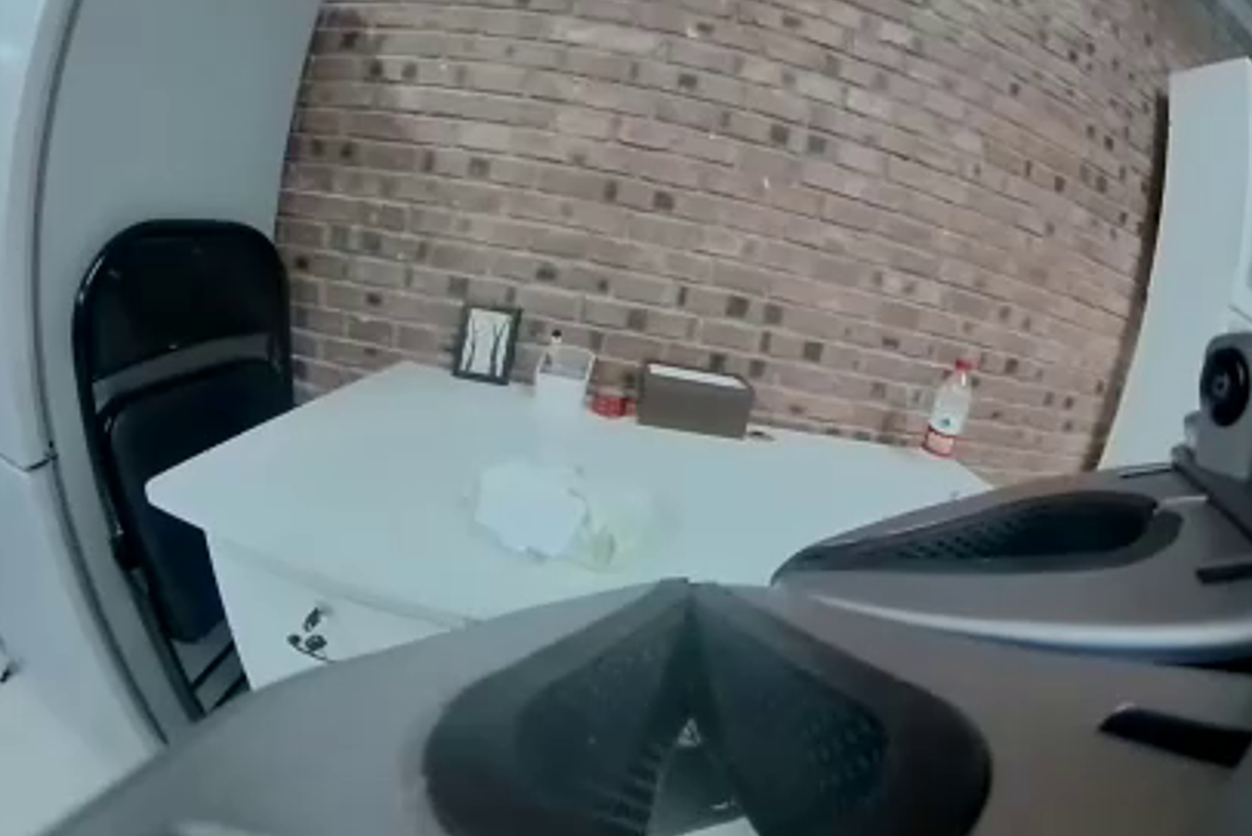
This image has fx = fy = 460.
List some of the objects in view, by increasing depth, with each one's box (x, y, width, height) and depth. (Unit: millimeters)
brown box: [638, 361, 118, 77], 808 mm
plastic bottle: [922, 361, 52, 96], 826 mm
black picture frame: [453, 302, 68, 84], 847 mm
white container: [533, 330, 62, 90], 860 mm

